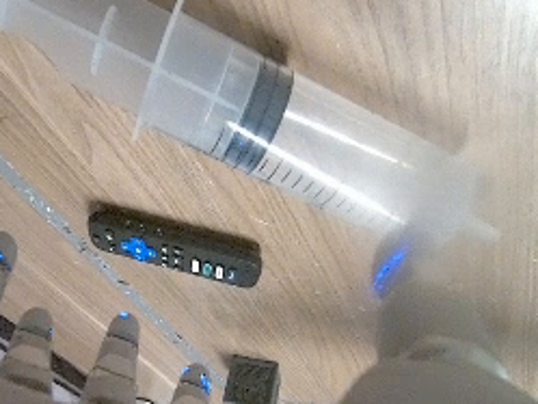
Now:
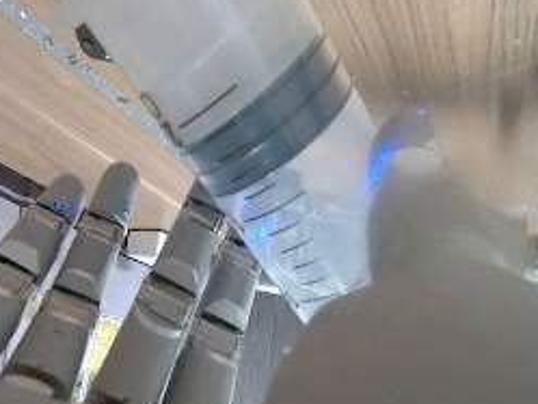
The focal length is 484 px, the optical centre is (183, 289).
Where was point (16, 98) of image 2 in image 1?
[31, 268]
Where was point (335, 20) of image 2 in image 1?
[298, 248]
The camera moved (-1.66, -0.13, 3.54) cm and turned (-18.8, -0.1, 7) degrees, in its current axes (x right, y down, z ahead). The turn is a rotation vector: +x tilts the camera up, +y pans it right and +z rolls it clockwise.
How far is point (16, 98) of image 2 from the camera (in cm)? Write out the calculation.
Same point in image 1: (31, 268)
Lens distortion: small, but non-square pixels can throw off triangulation
Depth ~ 44.0 cm
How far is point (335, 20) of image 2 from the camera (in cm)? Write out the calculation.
Same point in image 1: (298, 248)
Lens distortion: small, but non-square pixels can throw off triangulation
Depth ~ 28.5 cm
